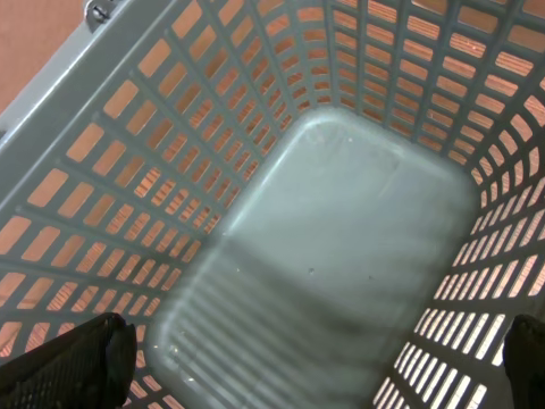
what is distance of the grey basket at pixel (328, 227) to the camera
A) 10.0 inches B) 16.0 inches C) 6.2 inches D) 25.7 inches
B
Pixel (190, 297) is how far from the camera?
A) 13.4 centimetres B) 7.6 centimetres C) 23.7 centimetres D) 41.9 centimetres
D
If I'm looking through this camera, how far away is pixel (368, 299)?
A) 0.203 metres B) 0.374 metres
B
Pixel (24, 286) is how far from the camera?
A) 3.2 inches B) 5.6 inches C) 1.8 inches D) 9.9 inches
D
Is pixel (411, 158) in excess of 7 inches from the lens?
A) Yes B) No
A
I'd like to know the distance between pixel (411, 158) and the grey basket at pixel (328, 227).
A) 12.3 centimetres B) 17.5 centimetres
A
